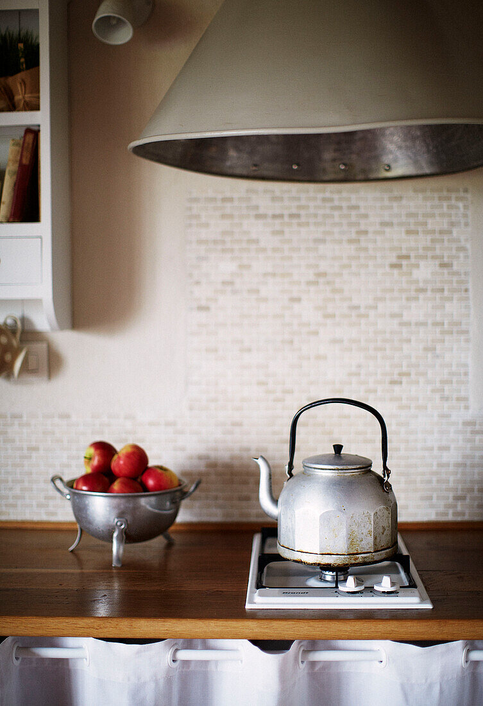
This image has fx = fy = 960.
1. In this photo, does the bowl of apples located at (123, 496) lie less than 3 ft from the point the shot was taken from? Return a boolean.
False
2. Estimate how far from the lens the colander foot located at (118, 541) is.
5.7 ft.
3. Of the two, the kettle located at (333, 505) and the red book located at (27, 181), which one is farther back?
The red book.
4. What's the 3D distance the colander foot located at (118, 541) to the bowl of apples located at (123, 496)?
0.3 ft.
